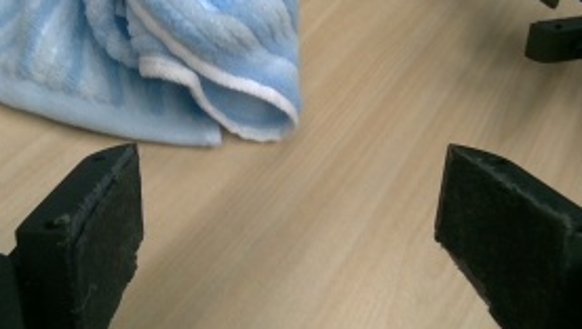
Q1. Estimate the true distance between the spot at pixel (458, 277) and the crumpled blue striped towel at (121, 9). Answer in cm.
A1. 18.5 centimetres

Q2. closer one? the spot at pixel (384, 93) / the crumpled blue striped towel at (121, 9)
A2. The crumpled blue striped towel at (121, 9)

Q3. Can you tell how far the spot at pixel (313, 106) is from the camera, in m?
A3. 0.231 metres

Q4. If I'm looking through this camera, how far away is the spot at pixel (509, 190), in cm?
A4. 8.3 centimetres

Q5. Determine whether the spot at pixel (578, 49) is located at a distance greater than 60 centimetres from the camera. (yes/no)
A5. No

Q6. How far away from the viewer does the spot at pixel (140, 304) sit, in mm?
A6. 158 millimetres

